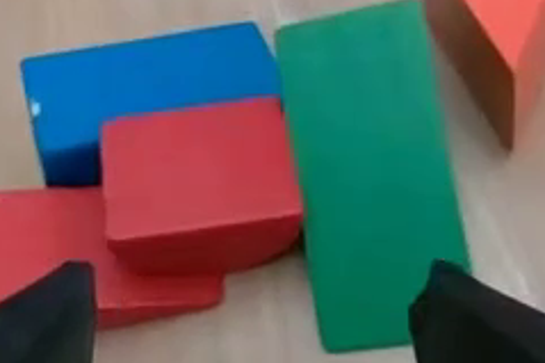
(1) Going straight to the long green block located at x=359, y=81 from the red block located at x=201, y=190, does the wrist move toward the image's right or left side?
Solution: right
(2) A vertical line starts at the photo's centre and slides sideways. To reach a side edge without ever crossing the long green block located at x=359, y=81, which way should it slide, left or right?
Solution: left
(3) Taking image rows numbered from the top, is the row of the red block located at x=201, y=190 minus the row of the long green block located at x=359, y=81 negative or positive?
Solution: positive
